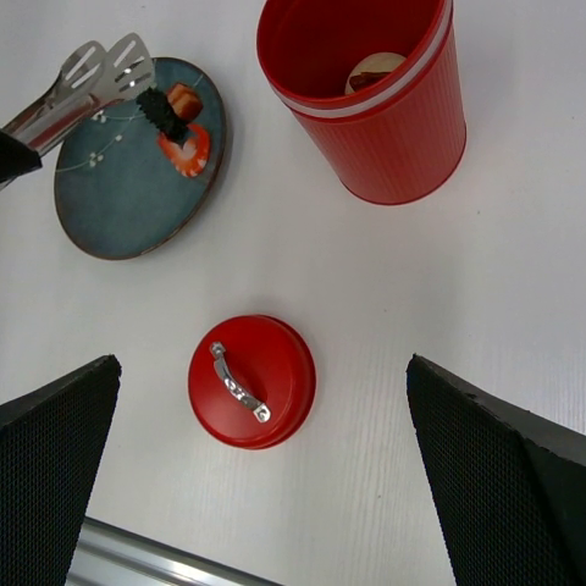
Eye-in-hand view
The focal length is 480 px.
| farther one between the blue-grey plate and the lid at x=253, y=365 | The blue-grey plate |
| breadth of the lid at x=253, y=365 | 0.106 m |
